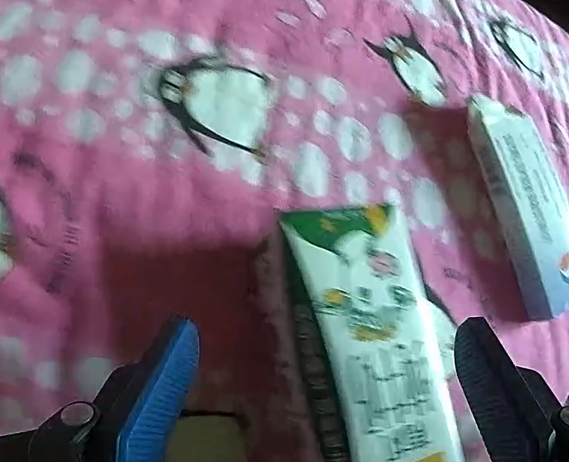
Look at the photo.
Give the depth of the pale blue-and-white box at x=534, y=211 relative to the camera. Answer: Looks like 21.2 centimetres.
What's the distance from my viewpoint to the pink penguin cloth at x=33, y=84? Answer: About 16.5 centimetres from the camera.
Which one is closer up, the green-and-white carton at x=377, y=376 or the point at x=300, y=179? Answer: The green-and-white carton at x=377, y=376 is the nearer one.
